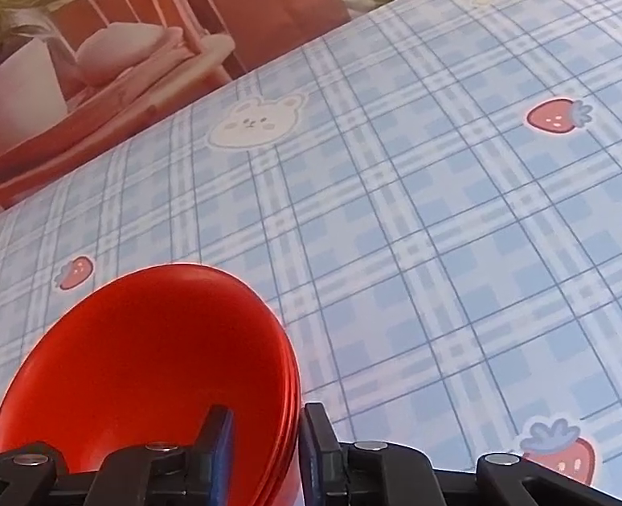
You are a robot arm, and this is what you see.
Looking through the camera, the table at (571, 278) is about 20.2 centimetres away.
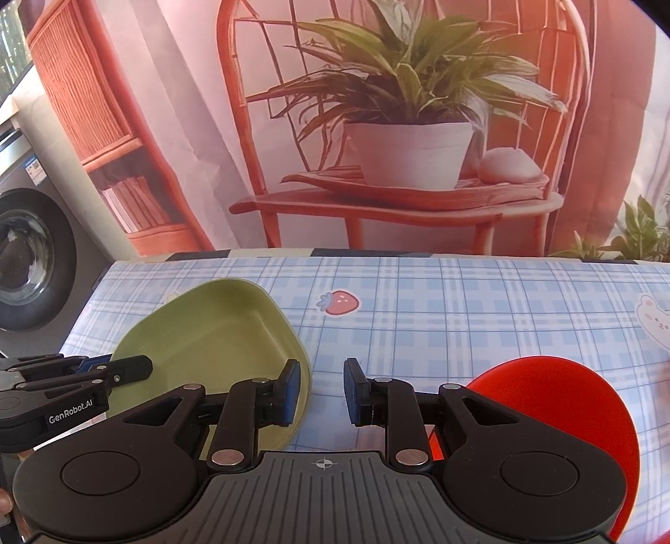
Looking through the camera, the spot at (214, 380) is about 19.3 centimetres away.
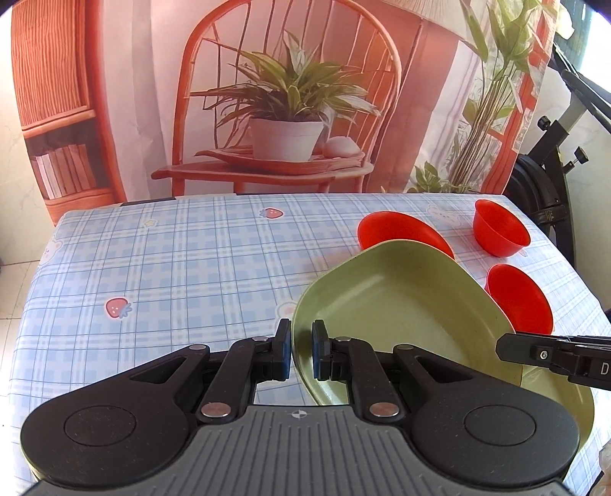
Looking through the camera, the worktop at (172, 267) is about 28.4 centimetres away.
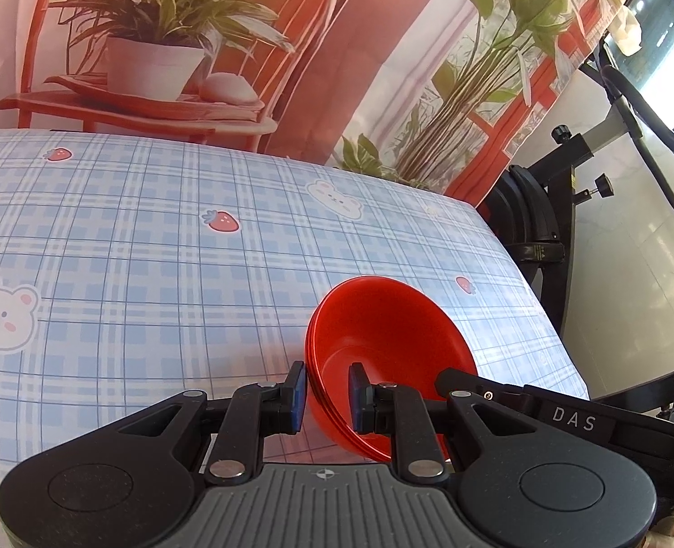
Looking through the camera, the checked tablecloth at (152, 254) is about 20.8 centimetres away.
